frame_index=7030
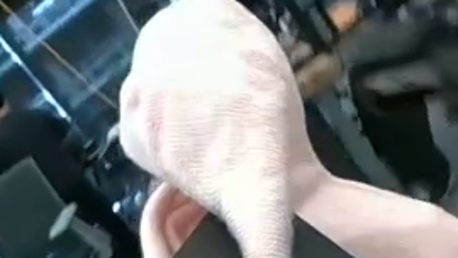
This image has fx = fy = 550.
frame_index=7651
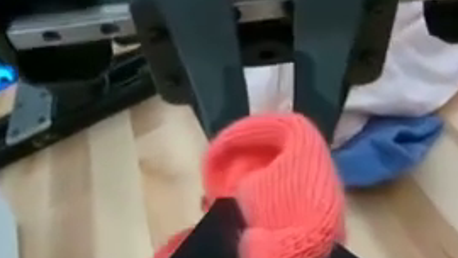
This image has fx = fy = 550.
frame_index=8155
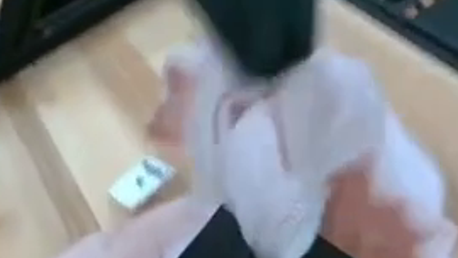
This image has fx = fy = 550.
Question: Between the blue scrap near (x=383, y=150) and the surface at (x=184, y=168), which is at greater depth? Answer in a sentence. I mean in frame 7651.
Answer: Comparing the surface at (x=184, y=168) and the blue scrap near (x=383, y=150), the more distant object is the surface at (x=184, y=168).

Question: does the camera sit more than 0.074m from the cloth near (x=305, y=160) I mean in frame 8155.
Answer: Yes

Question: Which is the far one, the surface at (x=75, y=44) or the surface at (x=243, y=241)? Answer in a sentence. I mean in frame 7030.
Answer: Of the surface at (x=75, y=44) and the surface at (x=243, y=241), the one sitting further away is the surface at (x=75, y=44).

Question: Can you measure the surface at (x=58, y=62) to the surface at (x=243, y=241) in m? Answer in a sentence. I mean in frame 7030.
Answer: The 3D distance between the surface at (x=58, y=62) and the surface at (x=243, y=241) comes to 4.21m.

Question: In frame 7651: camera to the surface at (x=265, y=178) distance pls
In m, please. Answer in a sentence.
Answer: The surface at (x=265, y=178) sits 0.10m from the camera.

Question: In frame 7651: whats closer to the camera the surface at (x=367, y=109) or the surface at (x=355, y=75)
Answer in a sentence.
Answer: Between the surface at (x=367, y=109) and the surface at (x=355, y=75), the lens is nearest to the surface at (x=355, y=75).

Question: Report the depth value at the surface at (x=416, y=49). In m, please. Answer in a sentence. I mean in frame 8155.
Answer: From the look of it, the surface at (x=416, y=49) is 0.36m from the camera.

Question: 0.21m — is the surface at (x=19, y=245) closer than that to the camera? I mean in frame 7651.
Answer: No

